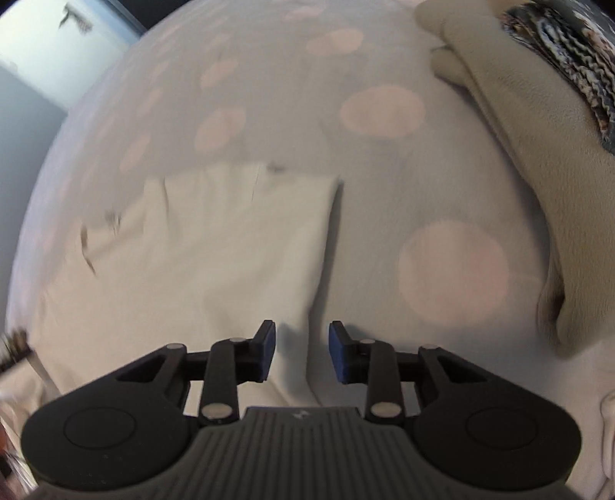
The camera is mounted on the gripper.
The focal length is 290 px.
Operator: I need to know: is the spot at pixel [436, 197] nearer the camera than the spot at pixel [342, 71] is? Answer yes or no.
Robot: yes
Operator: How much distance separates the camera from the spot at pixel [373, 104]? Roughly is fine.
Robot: 0.23 m
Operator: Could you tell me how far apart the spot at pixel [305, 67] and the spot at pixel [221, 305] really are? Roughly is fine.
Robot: 0.28 m
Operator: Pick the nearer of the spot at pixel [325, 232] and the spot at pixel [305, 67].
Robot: the spot at pixel [325, 232]
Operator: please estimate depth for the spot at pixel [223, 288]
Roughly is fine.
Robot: 0.22 m
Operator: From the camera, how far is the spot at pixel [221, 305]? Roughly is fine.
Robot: 0.22 m
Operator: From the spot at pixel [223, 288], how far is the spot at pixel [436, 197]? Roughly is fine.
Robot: 0.18 m
